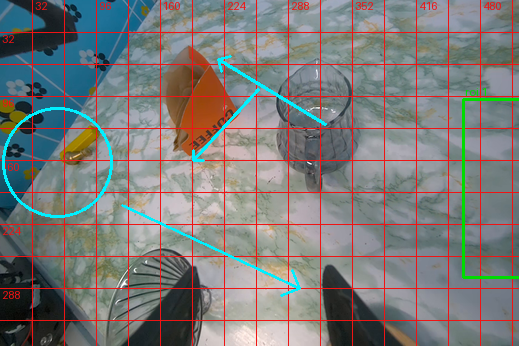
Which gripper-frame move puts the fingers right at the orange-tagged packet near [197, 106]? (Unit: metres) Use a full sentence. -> Measured from the fingertips in the gripper frame, the orange-tagged packet near [197, 106] lies 0.083 m left, 0.029 m up and 0.213 m forward.
